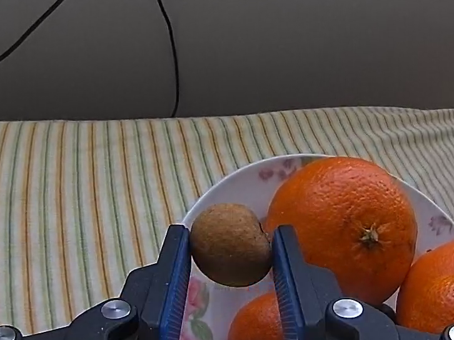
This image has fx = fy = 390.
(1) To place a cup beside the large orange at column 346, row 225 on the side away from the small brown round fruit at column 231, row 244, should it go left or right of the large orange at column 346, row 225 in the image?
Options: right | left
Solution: right
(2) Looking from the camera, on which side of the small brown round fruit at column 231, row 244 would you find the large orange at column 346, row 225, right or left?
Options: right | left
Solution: right
